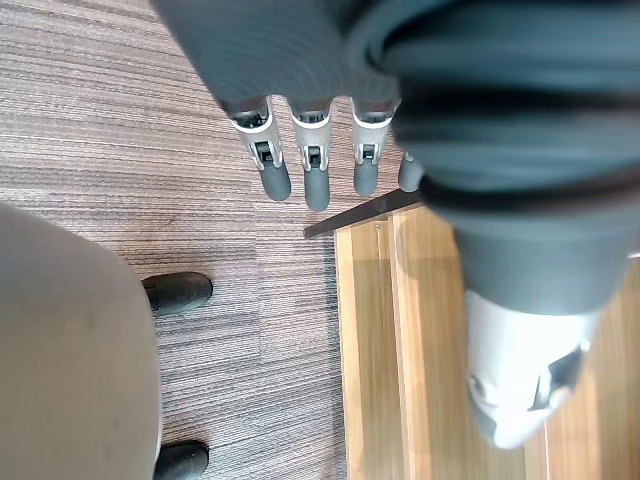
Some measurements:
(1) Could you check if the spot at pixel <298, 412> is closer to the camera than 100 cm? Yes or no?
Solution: yes
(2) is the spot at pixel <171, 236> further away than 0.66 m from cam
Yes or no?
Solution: no
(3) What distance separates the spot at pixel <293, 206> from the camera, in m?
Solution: Roughly 0.595 m.
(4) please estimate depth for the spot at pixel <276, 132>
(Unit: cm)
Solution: About 13.8 cm.
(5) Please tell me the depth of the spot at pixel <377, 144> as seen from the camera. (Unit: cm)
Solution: It's 14.8 cm away.
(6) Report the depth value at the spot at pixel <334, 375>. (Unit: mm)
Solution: About 611 mm.
